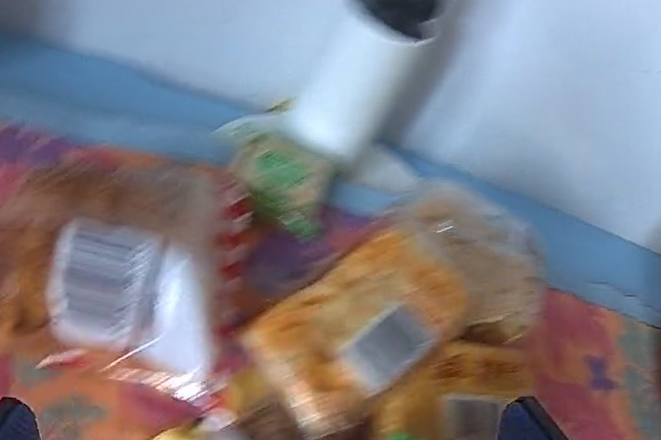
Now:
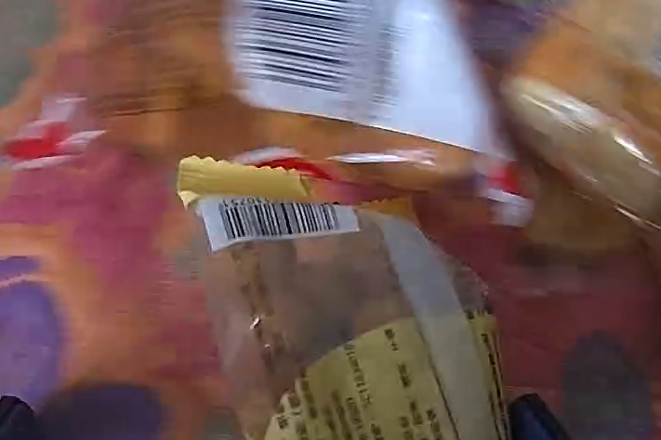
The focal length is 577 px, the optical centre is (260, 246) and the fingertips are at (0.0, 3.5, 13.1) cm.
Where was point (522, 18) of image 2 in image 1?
[292, 255]
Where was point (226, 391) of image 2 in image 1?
out of view
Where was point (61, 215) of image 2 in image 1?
out of view
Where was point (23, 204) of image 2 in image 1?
out of view
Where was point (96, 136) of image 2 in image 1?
out of view
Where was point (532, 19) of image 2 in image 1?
[298, 260]
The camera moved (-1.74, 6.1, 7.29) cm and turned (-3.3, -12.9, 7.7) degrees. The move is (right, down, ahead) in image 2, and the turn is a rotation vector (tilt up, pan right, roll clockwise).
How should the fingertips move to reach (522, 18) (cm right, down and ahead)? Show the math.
Match in image 1: (292, 255)
Lens distortion: too large to triangulate
Depth by eye ≈ 17.7 cm
Right of the camera ≈ 9.2 cm
Down from the camera ≈ -8.1 cm
From the fingertips = (right, down, depth) - fingertips = (9.2, -8.1, 17.7) - (0.0, 3.5, 13.1) = (9.2, -11.6, 4.6) cm
Would closing now pinch that exact spot? no
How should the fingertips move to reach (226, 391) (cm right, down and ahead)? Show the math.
Match in image 1: out of view, so can't triangulate
Depth by eye ≈ 12.2 cm
Right of the camera = (x - centre x) * depth / focal length = (226 - 260) * 12.2 / 577 = -0.7 cm
Down from the camera = (y - centre y) * depth / focal length = (391 - 246) * 12.2 / 577 = 3.1 cm
From the fingertips = (right, down, depth) - fingertips = (-0.7, 3.1, 12.2) - (0.0, 3.5, 13.1) = (-0.7, -0.4, -0.9) cm
Would closing now pinch that exact spot? yes
